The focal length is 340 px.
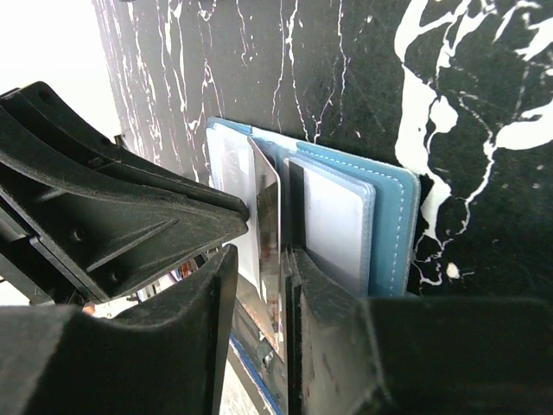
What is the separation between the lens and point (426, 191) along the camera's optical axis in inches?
3.80

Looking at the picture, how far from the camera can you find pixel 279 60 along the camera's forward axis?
0.138 meters

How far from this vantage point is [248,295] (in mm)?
254

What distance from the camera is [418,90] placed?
0.090 metres

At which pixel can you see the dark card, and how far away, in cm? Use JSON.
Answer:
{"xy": [268, 225], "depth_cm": 16.0}

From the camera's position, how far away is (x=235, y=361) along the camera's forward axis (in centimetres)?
34.2

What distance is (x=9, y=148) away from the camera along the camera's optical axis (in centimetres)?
12.8

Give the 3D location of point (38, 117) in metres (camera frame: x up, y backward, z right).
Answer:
(0.042, -0.152, -0.108)

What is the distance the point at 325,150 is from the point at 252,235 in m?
0.075

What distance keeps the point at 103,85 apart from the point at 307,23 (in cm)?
55.3

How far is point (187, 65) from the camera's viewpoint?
227mm

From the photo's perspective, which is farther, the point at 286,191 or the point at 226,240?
the point at 226,240

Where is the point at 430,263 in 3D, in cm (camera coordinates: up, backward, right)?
(-1.6, -10.2, 4.6)

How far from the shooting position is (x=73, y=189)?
0.139 metres

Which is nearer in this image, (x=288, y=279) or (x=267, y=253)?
(x=288, y=279)

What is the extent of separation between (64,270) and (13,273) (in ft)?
0.064

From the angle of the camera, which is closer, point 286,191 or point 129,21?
point 286,191

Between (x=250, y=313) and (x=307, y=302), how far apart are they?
197 mm
